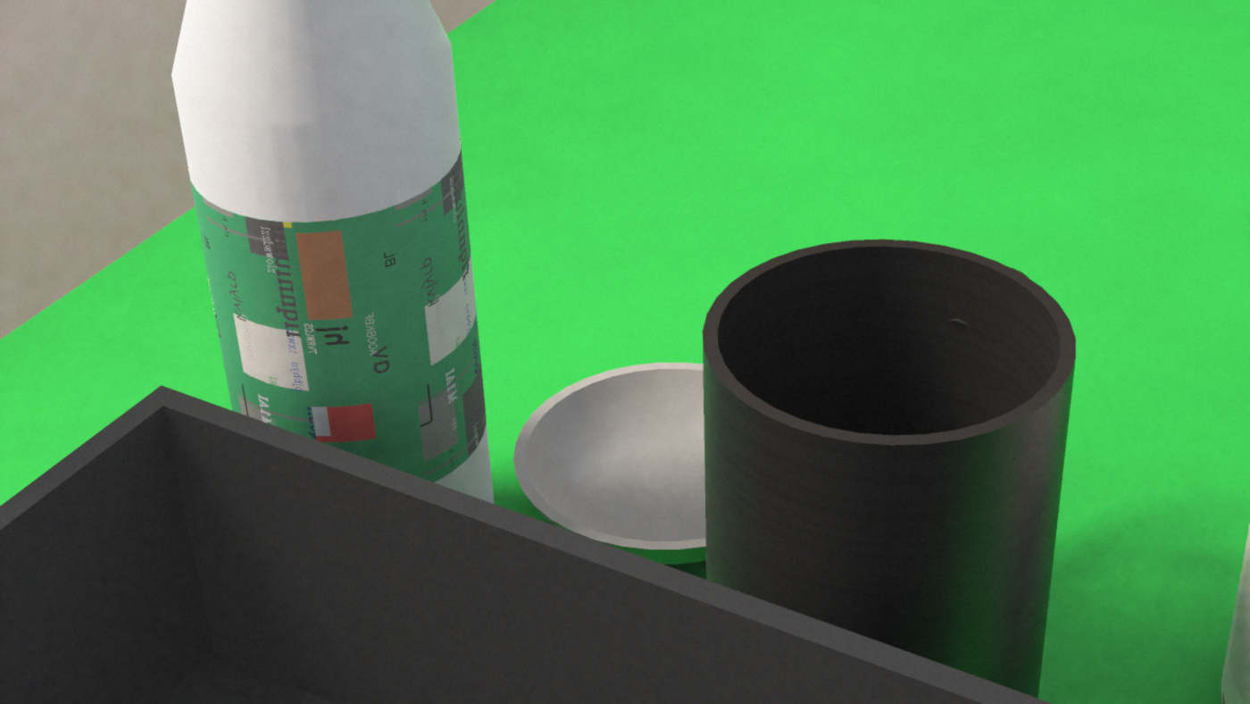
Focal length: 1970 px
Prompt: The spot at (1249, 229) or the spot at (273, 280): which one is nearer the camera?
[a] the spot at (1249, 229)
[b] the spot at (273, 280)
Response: b

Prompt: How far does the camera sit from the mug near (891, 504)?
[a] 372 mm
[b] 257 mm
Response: a

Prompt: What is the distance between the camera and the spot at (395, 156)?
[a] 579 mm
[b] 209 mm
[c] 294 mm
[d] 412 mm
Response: d

